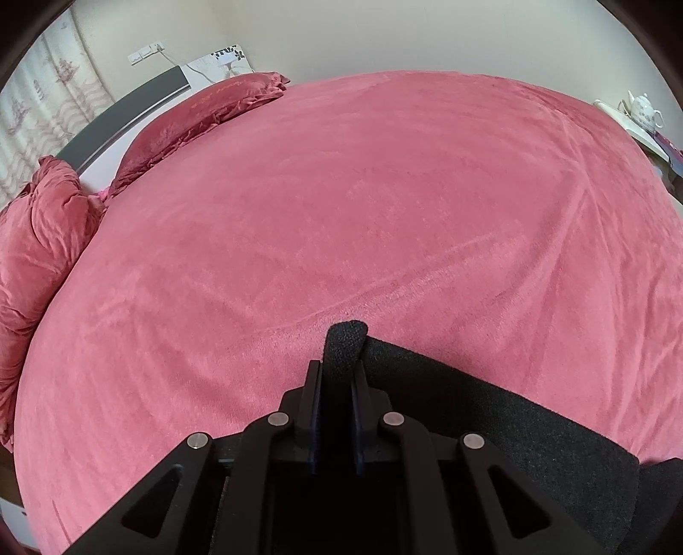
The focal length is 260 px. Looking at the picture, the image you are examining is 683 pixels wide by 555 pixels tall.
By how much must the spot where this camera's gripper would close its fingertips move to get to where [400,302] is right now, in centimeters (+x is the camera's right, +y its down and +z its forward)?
(3.2, -3.3, 0.1)

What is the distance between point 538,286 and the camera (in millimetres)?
112

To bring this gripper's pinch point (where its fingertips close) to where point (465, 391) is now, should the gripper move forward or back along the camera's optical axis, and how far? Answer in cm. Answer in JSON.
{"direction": "back", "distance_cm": 3.3}

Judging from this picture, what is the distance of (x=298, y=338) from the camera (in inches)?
5.28

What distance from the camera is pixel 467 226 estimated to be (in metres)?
0.146

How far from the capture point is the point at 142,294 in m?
0.202

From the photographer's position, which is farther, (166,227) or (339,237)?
(166,227)

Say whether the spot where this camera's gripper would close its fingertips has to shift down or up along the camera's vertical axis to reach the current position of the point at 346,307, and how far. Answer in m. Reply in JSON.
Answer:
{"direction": "up", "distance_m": 0.030}

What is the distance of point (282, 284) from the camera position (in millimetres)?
157

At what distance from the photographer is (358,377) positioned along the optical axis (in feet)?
0.332

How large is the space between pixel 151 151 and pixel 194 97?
239 millimetres

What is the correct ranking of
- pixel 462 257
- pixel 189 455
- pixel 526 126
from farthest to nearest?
pixel 526 126, pixel 462 257, pixel 189 455

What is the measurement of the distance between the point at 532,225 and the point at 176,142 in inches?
36.44

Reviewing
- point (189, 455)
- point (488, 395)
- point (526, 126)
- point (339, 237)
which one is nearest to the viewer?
point (189, 455)

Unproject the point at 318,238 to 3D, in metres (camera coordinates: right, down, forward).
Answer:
(-0.012, -0.039, 0.172)

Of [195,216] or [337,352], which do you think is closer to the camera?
[337,352]

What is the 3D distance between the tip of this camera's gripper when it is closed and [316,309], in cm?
3.4

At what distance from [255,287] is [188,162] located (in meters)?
0.445

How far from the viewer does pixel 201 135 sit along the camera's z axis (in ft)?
1.921

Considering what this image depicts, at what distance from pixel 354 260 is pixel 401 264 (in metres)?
0.028

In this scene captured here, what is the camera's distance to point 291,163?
0.821 ft

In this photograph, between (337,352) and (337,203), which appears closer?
(337,352)

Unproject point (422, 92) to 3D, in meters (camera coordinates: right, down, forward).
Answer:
(0.145, -0.342, 0.322)

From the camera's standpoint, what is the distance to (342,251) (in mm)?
160

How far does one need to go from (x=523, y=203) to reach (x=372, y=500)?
7.98 inches

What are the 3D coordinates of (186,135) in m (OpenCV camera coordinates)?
(-0.476, -0.510, 0.612)

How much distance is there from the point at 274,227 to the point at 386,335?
0.402ft
